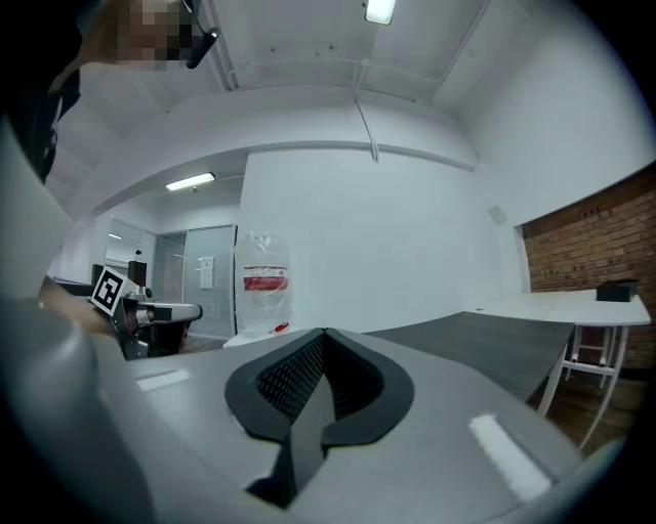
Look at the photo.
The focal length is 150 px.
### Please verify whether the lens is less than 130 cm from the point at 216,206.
no

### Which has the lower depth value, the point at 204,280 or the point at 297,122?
the point at 297,122

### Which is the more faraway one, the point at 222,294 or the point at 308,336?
the point at 222,294

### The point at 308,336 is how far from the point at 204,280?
341.8 cm

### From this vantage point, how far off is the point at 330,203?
95.4 cm

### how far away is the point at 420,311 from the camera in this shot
85.6 cm

